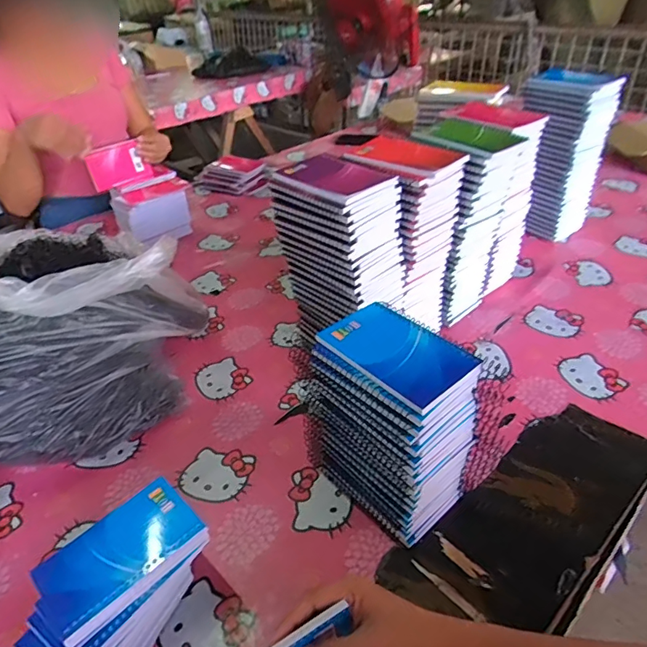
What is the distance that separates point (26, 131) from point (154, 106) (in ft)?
5.07

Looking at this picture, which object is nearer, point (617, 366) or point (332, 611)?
point (332, 611)

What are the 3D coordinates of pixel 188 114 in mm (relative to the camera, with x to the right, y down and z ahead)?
(-644, -1001, 2320)

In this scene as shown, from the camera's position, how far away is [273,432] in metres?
0.64

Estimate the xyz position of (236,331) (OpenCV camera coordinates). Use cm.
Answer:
(-14.8, 1.3, 82.1)

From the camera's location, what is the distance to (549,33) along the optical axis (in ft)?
5.86

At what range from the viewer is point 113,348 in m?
0.62

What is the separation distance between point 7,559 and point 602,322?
88.8 centimetres

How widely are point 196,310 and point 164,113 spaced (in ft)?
6.17

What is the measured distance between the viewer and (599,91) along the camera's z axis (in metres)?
0.82

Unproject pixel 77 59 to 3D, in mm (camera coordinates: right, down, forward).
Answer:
(-566, -609, 1118)

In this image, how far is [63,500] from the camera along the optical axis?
1.910ft

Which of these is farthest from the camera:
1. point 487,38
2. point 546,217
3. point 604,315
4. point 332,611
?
point 487,38

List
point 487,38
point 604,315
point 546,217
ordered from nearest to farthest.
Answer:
1. point 604,315
2. point 546,217
3. point 487,38

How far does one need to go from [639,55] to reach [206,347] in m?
1.80

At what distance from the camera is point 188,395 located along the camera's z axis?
0.70 m

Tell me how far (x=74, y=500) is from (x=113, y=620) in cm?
22.0

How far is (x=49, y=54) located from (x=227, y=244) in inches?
22.76

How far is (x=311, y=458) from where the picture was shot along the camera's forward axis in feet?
1.94

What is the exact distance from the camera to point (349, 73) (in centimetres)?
245.6

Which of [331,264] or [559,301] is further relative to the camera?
[559,301]

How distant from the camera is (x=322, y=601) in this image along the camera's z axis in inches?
15.53

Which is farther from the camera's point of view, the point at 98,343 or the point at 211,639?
the point at 98,343
